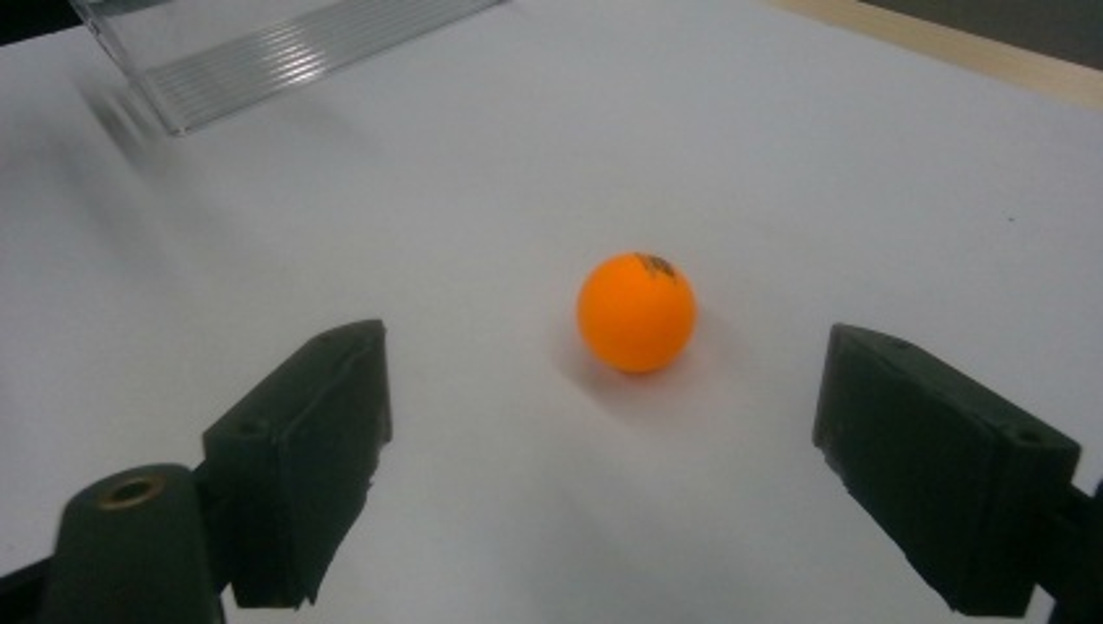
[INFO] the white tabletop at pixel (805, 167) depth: 27 cm.
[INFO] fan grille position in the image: Fan grille not found.
